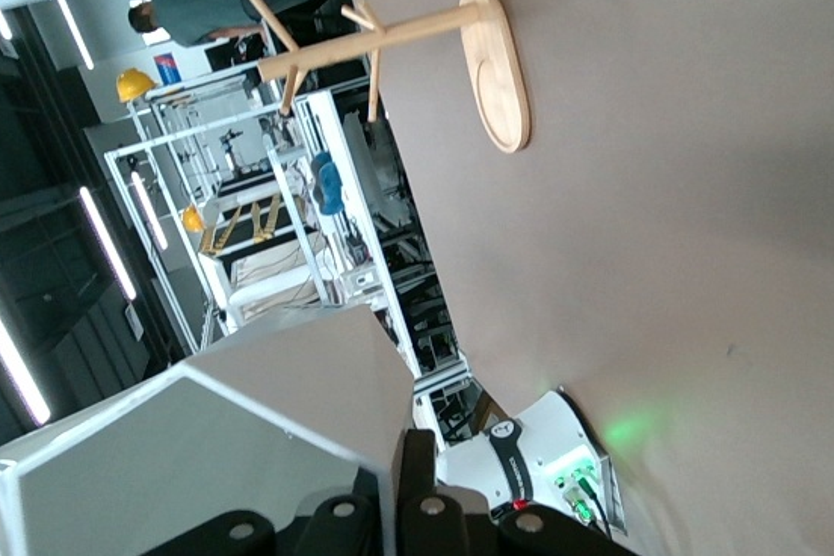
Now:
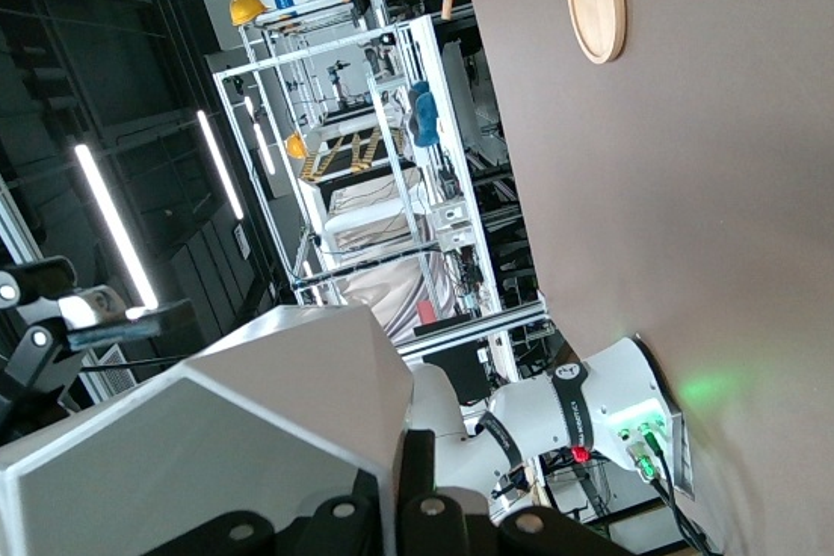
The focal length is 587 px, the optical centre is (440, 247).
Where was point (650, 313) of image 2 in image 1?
[570, 366]
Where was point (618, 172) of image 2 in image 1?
[532, 244]
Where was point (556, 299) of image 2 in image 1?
[478, 358]
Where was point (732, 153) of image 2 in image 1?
[631, 231]
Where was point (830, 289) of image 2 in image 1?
[721, 341]
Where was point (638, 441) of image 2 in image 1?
[573, 487]
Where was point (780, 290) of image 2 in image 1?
[682, 343]
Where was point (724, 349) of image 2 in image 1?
[640, 395]
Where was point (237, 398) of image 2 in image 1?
moved
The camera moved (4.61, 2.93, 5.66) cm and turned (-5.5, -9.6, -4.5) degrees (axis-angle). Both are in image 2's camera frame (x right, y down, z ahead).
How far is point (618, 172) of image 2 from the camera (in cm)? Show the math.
Match in image 1: (532, 244)
Lens distortion: small
With the camera's turn undone = (532, 244) rotated by (5.5, 9.6, 4.5) degrees = (639, 198)
Parallax in y = 198 - 172 = 26 px
Pixels from centre = 198 - 247 = -49 px
Depth = (focal length · move down - pixels from centre · move ahead) / parallax = (587 · 2.93 - (-49) · 5.66) / 26 = (1719.91 - (-277.34)) / 26 = 1997.25 / 26 = 76.8 cm
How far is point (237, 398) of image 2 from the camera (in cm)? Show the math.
Match in image 1: it moved, so can't triangulate
Depth by eye ≈ 13.7 cm
